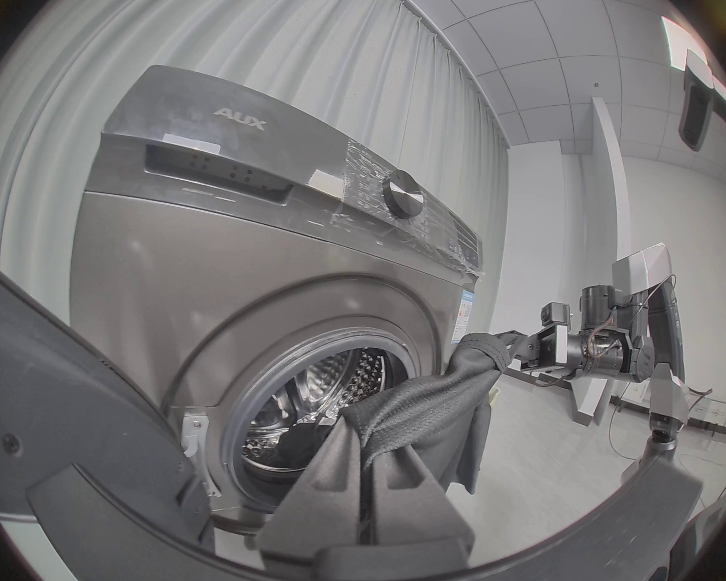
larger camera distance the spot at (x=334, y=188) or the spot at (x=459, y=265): spot at (x=459, y=265)
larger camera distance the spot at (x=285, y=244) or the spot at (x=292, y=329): spot at (x=292, y=329)
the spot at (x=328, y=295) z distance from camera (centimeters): 22.6
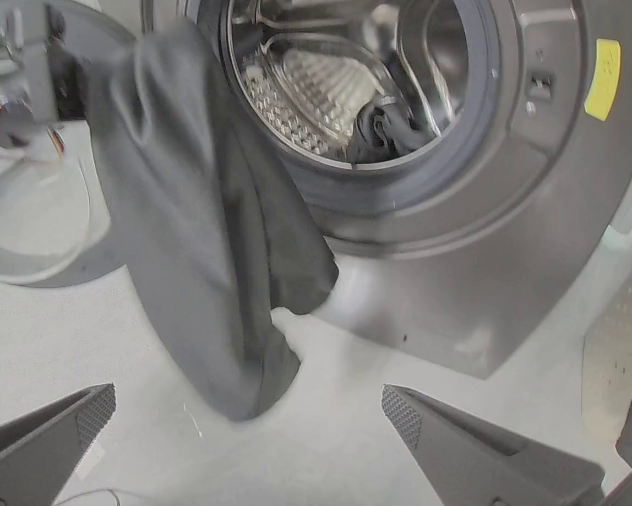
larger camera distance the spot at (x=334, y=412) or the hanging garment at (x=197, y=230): spot at (x=334, y=412)
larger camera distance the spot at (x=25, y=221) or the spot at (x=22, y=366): spot at (x=22, y=366)
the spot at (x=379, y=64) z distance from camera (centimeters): 45.9
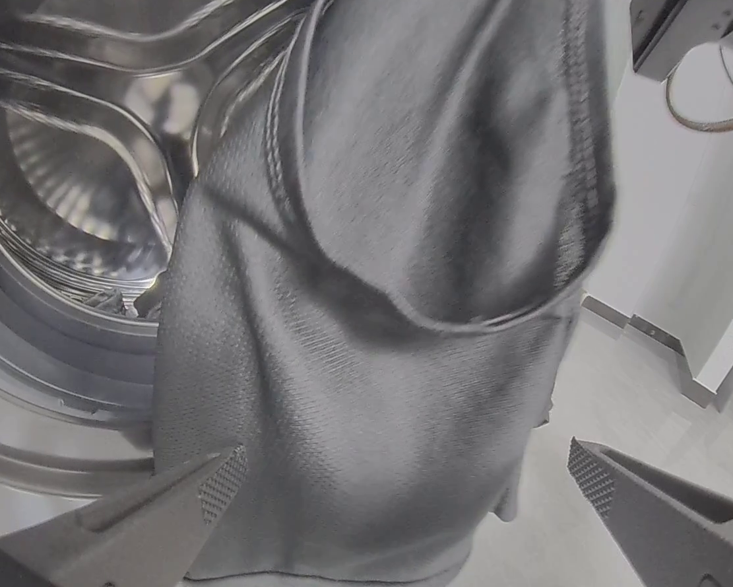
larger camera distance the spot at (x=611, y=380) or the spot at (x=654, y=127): spot at (x=654, y=127)
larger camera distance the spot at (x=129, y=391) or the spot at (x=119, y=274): spot at (x=119, y=274)
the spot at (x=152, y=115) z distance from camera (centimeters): 33.3
